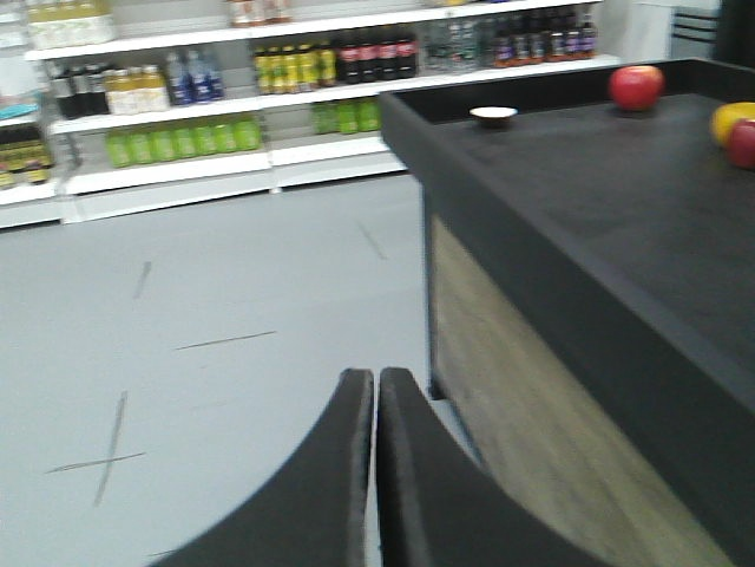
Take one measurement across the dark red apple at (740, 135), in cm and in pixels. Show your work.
True span ≈ 7.1 cm
Edge pixels: (740, 119), (740, 167)
Span in pixels = 167 − 119 = 48 px
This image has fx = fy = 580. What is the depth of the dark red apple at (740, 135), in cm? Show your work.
Distance from the camera = focal length × true span ÷ span in pixels = 580 × 7.1 ÷ 48 = 85.8 cm
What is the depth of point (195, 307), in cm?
197.2
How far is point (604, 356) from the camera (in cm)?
52.7
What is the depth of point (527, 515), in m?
0.069
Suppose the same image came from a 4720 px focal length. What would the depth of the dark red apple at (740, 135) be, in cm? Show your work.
Distance from the camera = focal length × true span ÷ span in pixels = 4720 × 7.1 ÷ 48 = 698.2 cm
